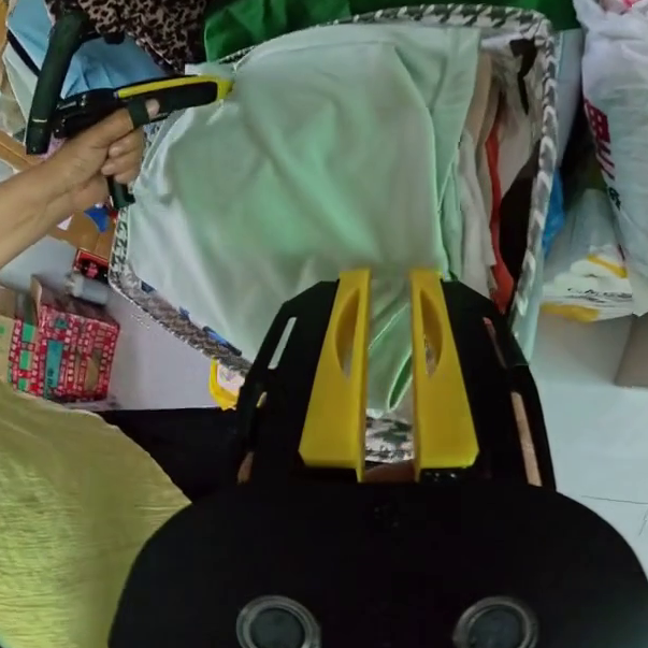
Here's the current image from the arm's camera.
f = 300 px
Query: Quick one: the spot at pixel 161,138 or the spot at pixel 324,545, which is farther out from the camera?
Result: The spot at pixel 161,138 is the farther one.
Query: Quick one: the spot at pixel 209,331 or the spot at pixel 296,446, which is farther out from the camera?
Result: The spot at pixel 209,331 is the farther one.
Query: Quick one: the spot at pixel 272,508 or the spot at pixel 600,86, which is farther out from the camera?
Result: The spot at pixel 600,86 is the farther one.
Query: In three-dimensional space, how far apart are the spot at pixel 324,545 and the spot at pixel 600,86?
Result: I get 0.398 m.
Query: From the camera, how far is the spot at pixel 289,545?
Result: Somewhere near 0.048 m.
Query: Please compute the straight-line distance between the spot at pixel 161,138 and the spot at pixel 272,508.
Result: Approximately 0.403 m.
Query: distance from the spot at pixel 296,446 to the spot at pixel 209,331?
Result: Looks like 0.244 m.
